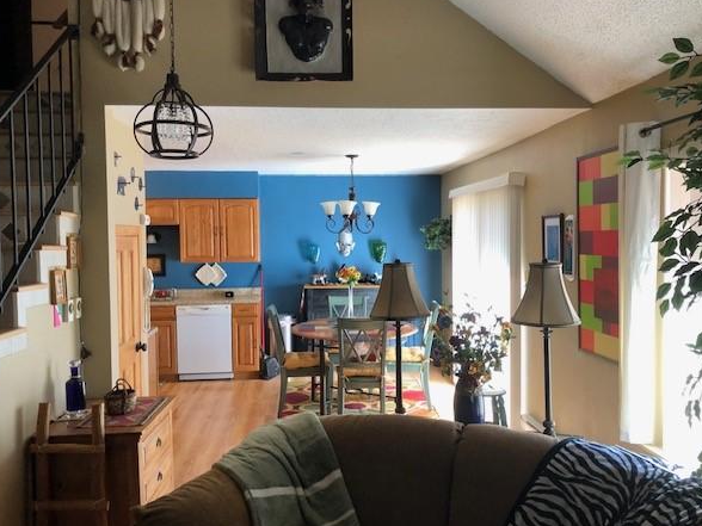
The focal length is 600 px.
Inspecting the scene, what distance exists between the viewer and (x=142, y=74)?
10.8 feet

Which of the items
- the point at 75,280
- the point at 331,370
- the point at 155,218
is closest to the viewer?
the point at 75,280

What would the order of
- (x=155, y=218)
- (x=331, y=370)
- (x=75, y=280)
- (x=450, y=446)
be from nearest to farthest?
(x=450, y=446) < (x=75, y=280) < (x=331, y=370) < (x=155, y=218)

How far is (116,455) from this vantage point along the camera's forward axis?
290cm

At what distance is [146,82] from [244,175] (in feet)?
11.8

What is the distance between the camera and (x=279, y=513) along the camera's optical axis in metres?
2.23

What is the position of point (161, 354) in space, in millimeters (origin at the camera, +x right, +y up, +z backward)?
(-2103, -1023, -6732)

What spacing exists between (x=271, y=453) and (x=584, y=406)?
2.03 m

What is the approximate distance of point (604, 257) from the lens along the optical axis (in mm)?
3215

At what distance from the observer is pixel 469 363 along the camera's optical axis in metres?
2.87

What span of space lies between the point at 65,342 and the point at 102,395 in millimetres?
414

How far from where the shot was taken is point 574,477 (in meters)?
2.08

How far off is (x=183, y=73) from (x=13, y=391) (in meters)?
1.82

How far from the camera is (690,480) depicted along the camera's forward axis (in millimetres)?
1866

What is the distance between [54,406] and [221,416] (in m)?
2.46

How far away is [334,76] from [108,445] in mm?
2231

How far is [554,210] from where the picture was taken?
390 cm

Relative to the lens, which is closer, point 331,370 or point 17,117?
point 17,117

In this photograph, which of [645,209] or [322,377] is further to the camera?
[322,377]

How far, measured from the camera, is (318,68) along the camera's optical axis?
131 inches

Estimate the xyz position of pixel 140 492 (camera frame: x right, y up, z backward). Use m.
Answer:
(-1.01, -1.10, -2.91)

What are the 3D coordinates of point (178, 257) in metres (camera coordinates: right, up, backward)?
(-2.02, 0.07, -7.11)
